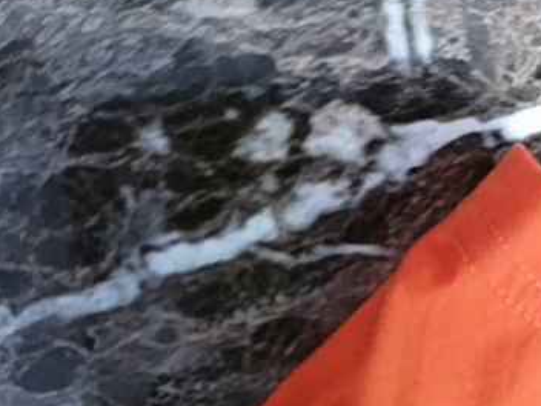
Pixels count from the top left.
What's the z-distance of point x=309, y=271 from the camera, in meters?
about 0.096 m
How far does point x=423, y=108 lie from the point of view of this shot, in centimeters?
about 9.5 cm
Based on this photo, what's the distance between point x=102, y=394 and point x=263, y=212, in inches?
about 1.9 in
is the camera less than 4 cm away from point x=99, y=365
no
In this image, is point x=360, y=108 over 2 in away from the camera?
yes
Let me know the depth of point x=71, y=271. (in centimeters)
about 9.2 cm
